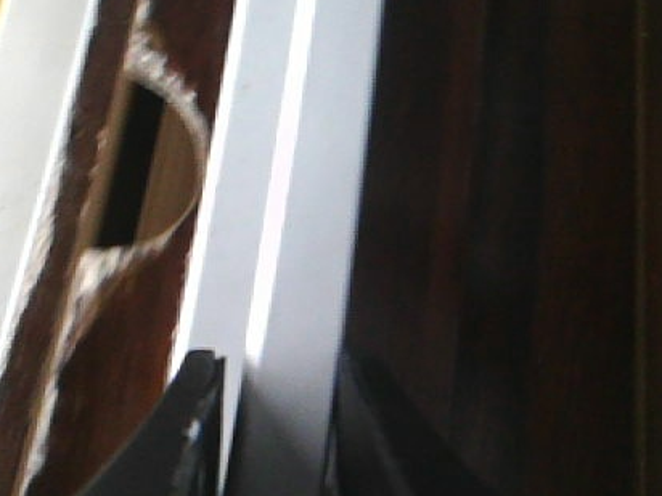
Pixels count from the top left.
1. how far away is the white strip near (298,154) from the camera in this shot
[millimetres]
approximately 108 millimeters
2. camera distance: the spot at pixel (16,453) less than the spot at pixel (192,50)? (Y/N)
N
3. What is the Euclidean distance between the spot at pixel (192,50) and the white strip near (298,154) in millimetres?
approximately 69 millimeters
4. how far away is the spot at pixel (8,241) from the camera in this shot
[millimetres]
approximately 230 millimeters
